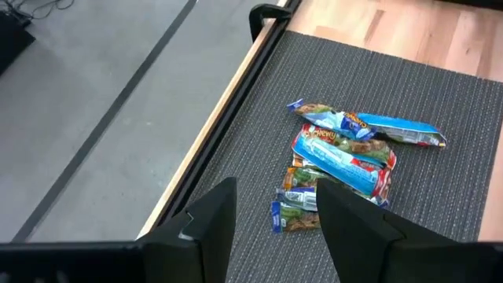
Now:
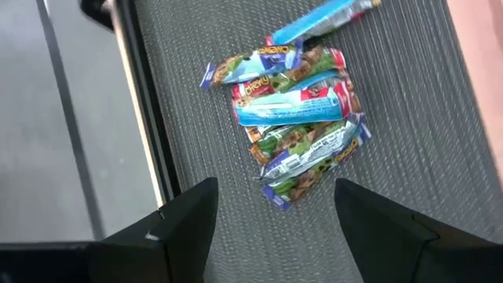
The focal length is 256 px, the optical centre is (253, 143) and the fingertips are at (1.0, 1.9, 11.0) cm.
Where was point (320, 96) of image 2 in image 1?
[365, 169]
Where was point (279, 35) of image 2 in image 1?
[363, 116]
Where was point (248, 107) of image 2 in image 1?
[310, 141]
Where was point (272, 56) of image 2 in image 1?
[351, 122]
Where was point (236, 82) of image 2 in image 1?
[311, 123]
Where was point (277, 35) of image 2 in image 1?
[361, 115]
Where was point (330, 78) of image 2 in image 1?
[378, 166]
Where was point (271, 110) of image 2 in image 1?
[324, 154]
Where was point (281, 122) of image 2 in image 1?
[324, 167]
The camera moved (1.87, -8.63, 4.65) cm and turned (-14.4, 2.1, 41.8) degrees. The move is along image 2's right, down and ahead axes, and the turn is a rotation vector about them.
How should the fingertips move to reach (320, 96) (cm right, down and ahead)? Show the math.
Match in image 1: (365, 169)
Lens distortion: small
With the camera's turn undone = (365, 169) rotated by (14.4, -2.1, -41.8) degrees = (325, 29)
Disparity in y = 29 - 96 = -67 px
Pixels from centre = 29 - 143 = -114 px
Depth = (focal length * move down - pixels from centre * move ahead) / disparity = (256 * (-8.63) - (-114) * 4.65) / (-67) = (-2209.28 - (-530.1)) / (-67) = -1679.18 / (-67) = 25.1 cm
Right of the camera = (x - centre x) * depth / focal length = (320 - 253) * 25.1 / 256 = 6.6 cm
Down from the camera = (y - centre y) * depth / focal length = (96 - 143) * 25.1 / 256 = -4.6 cm
From the fingertips = (right, down, depth) - fingertips = (6.6, -4.6, 25.1) - (1.0, 1.9, 11.0) = (5.6, -6.5, 14.1) cm
If I closed now, would that point be between the fingertips? no
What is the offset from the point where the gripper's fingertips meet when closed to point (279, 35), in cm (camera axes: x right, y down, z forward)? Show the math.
Match in image 1: (363, 116)
Lens distortion: small
With the camera's turn undone = (363, 116) rotated by (14.4, -2.1, -41.8) degrees = (289, -17)
Disparity in y = -17 - 35 = -52 px
Pixels from centre = -17 - 143 = -160 px
Depth = (focal length * move down - pixels from centre * move ahead) / disparity = (256 * (-8.63) - (-160) * 4.65) / (-52) = (-2209.28 - (-744)) / (-52) = -1465.28 / (-52) = 28.2 cm
Right of the camera: about 2.9 cm
Down from the camera: about -12.1 cm
From the fingertips = (right, down, depth) - fingertips = (2.9, -12.1, 28.2) - (1.0, 1.9, 11.0) = (1.9, -14.0, 17.2) cm
If I closed now, would that point be between the fingertips? no
